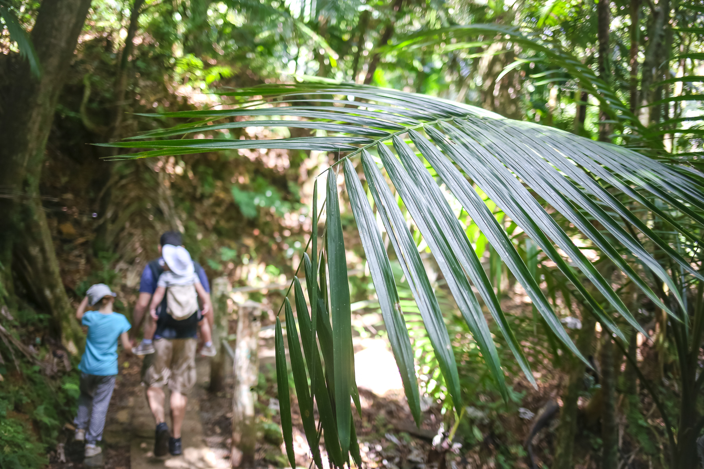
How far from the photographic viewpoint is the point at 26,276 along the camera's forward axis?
322 centimetres

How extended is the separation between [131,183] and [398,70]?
5163mm

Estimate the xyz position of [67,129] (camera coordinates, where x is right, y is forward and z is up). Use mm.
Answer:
(-3362, 4512, 1241)

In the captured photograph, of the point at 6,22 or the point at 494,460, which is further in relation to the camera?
the point at 494,460

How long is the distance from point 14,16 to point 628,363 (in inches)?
192

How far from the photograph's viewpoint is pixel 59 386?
3.04 m

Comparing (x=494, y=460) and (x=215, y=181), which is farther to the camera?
(x=215, y=181)

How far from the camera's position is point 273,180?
22.7 feet

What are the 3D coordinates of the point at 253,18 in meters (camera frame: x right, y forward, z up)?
(-1.18, 4.59, 2.59)

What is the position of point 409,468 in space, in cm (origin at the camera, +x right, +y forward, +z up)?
(47, 312, -192)

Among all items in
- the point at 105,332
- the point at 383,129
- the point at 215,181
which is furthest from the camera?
the point at 215,181

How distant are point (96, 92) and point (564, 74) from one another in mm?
5031

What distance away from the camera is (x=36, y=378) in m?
2.82

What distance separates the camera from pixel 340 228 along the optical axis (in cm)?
71

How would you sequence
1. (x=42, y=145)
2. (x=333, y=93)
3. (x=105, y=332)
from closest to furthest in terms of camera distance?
1. (x=333, y=93)
2. (x=105, y=332)
3. (x=42, y=145)

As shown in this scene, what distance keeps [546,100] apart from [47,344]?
5369 mm

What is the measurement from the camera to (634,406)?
316cm

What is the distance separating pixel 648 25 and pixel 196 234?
5.26 meters

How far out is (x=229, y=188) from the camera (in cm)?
604

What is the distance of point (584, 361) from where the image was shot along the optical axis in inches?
23.7

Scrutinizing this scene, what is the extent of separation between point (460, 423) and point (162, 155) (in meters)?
3.12

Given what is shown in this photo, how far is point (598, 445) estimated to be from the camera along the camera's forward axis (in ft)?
10.9
